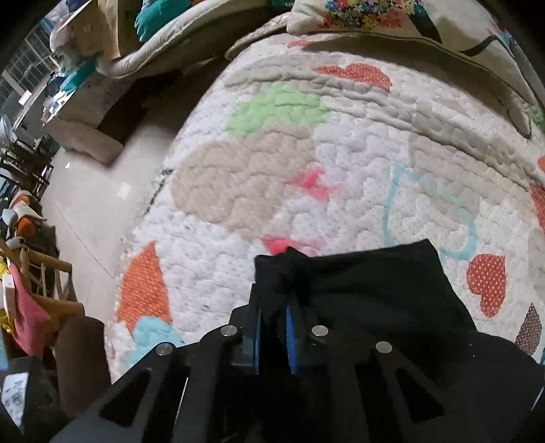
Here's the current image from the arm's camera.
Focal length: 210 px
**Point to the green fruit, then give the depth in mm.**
I can't answer that: there isn't a green fruit in the photo.

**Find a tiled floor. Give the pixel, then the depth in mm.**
(102,177), 800 millimeters

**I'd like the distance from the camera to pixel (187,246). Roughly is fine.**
160 millimeters

